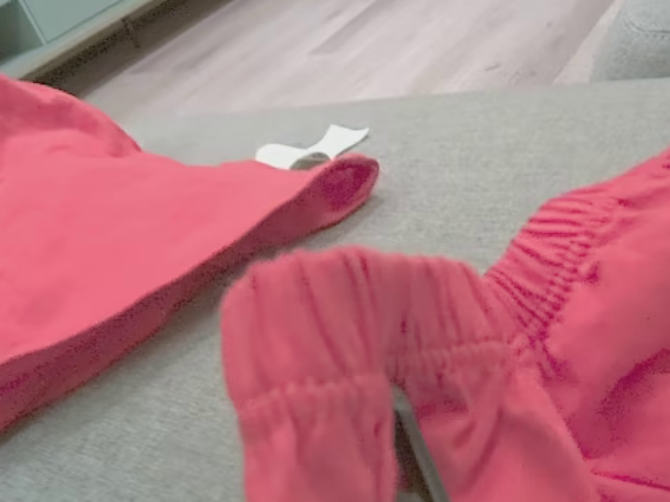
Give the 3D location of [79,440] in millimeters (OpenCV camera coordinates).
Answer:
(-85, 63, 221)

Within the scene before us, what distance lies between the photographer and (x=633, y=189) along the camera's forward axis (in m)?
0.14

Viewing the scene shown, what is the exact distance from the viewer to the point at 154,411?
219mm

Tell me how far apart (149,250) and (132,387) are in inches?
2.45

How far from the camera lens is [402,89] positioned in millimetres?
1459

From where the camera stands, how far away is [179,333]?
248 millimetres

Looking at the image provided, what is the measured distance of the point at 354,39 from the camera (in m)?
1.82

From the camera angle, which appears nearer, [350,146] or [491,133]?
[491,133]

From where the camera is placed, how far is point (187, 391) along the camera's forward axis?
220mm

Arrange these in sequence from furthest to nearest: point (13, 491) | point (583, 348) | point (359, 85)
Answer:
point (359, 85) > point (13, 491) > point (583, 348)

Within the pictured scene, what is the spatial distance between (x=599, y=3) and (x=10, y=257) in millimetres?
1483

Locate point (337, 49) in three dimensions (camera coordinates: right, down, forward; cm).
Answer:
(0.7, -49.9, 180.9)

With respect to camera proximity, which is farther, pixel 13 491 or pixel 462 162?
pixel 462 162

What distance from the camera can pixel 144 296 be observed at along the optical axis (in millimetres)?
238

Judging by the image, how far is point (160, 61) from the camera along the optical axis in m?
2.25

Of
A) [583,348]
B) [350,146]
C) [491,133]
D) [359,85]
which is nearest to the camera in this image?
[583,348]

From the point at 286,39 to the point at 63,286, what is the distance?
6.028 ft

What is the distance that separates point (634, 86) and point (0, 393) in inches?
11.56

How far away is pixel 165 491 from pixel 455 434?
0.12m

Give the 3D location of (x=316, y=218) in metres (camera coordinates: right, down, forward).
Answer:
(-0.007, -0.012, 0.277)

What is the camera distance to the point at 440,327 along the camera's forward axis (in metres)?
0.10

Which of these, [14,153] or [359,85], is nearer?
[14,153]
